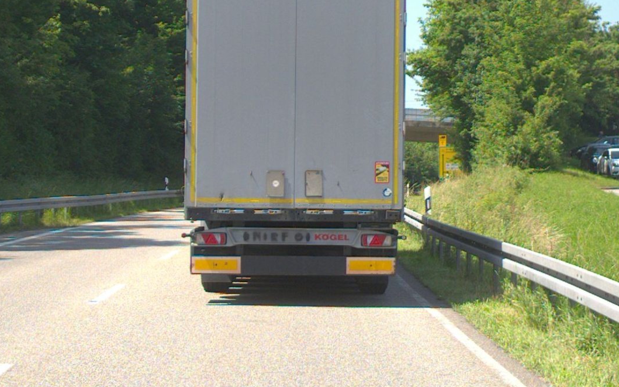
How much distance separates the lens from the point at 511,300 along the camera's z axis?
23.5 metres

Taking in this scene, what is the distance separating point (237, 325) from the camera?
20.1 m

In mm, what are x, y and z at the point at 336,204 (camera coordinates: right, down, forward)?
(306, 125, 22544)

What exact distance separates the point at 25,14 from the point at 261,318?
178ft

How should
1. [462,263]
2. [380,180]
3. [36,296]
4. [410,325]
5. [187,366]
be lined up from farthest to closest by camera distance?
1. [462,263]
2. [36,296]
3. [380,180]
4. [410,325]
5. [187,366]

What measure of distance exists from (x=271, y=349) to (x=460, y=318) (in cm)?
430

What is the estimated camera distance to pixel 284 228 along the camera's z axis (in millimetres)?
25959

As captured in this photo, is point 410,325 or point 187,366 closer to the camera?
point 187,366

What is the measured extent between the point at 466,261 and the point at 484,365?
16.6 m

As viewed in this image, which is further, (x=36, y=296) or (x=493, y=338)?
(x=36, y=296)

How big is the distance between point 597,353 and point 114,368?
3913 millimetres

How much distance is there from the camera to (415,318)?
2199 cm

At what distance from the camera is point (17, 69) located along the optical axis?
6678 centimetres

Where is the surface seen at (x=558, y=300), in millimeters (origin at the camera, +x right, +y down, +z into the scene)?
(2477, 1057, 19991)

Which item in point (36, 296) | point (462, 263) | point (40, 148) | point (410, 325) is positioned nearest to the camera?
point (410, 325)

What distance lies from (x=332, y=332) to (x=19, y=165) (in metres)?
53.5

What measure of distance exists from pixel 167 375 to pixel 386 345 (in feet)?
11.3

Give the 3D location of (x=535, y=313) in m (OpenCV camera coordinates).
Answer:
(2.40, 1.26, 21.36)

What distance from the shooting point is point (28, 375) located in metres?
15.0

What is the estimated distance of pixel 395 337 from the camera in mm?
19155

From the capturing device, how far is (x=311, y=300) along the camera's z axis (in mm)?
24318

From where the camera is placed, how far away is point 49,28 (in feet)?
253

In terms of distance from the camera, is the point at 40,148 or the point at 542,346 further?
the point at 40,148
